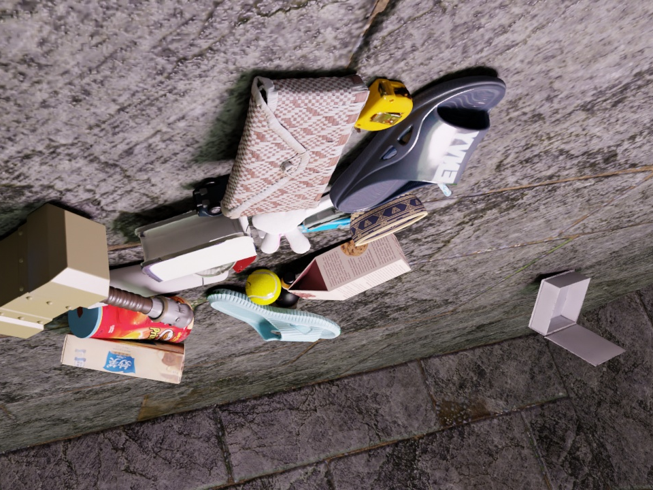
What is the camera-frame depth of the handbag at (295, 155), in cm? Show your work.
Edge pixels: (222, 213), (362, 80)
Real span parallel to the image plane ~ 20.6 cm
Span in the image = sqrt((362 - 222)**2 + (213 - 80)**2) = 193 px
Focal length ~ 620 px
Distance from the camera = focal length * real span / span in the image = 620 * 20.6 / 193 = 66.2 cm
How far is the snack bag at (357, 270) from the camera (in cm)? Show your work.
Edge pixels: (291, 292), (399, 244)
Real span parallel to the image plane ~ 21.6 cm
Span in the image = sqrt((399 - 291)**2 + (292 - 244)**2) = 118 px
Distance from the camera = focal length * real span / span in the image = 620 * 21.6 / 118 = 113.5 cm
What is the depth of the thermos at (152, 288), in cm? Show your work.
Edge pixels: (109, 278), (226, 278)
Real span parallel to the image plane ~ 18.2 cm
Span in the image = 226 - 109 = 117 px
Distance from the camera = focal length * real span / span in the image = 620 * 18.2 / 117 = 96.4 cm
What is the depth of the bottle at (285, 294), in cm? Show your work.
Edge pixels: (293, 271), (284, 308)
Real span parallel to the image plane ~ 7.3 cm
Span in the image = sqrt((293 - 284)**2 + (308 - 271)**2) = 38 px
Distance from the camera = focal length * real span / span in the image = 620 * 7.3 / 38 = 119.1 cm
